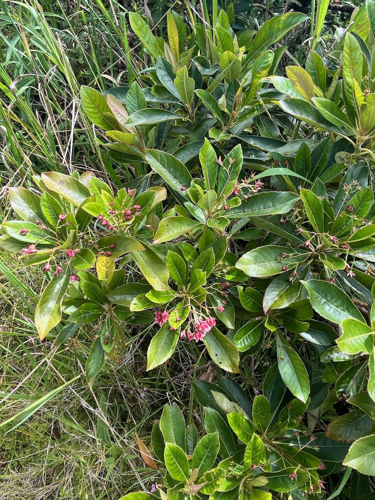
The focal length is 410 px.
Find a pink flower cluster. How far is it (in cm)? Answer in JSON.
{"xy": [199, 329], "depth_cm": 61.6}
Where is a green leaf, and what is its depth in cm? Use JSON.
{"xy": [51, 304], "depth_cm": 65.0}
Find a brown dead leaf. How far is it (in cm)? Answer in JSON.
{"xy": [146, 454], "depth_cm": 80.7}
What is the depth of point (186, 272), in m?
0.652
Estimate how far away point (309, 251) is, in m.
0.675
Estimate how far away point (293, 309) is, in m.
0.677
